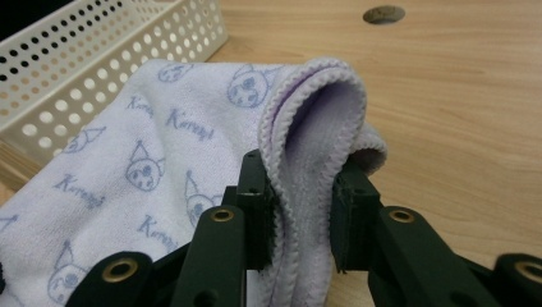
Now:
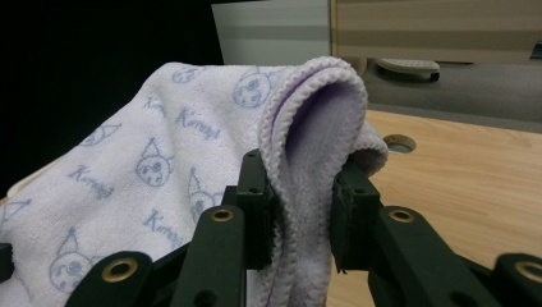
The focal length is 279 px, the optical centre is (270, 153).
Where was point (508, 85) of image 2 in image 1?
out of view
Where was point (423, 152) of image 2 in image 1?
[413, 20]
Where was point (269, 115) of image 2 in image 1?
moved
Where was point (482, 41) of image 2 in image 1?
out of view
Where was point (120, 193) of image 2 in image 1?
moved
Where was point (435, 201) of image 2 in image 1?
[421, 66]
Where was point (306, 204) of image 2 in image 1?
moved
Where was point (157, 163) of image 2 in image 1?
moved
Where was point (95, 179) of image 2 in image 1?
moved
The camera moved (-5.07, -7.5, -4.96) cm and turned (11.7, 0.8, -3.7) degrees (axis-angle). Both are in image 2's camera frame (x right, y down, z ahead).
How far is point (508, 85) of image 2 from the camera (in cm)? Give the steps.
In image 1: out of view, so can't triangulate
Depth by eye ≈ 152.5 cm
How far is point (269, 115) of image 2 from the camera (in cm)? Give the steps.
In image 1: it moved, so can't triangulate
Depth by eye ≈ 8.9 cm
